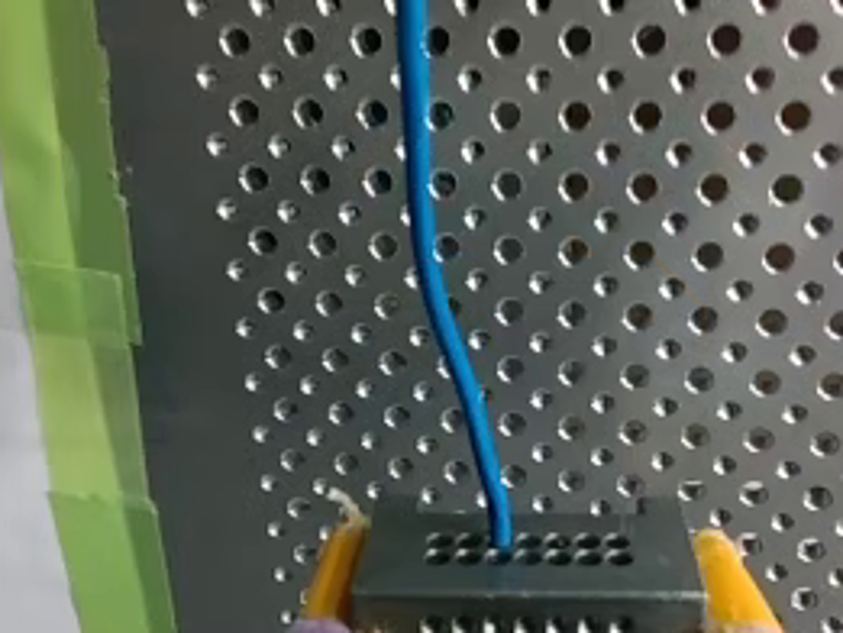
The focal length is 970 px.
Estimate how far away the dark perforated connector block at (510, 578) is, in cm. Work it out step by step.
Actual span ≈ 4.3 cm
Edge pixels: (360, 578), (699, 578)
Span in the image = 699 − 360 = 339 px
Depth = focal length × actual span ÷ span in the image = 970 × 4.3 ÷ 339 = 12.3 cm
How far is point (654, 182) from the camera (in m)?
0.286
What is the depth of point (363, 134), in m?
0.291
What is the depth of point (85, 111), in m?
0.304
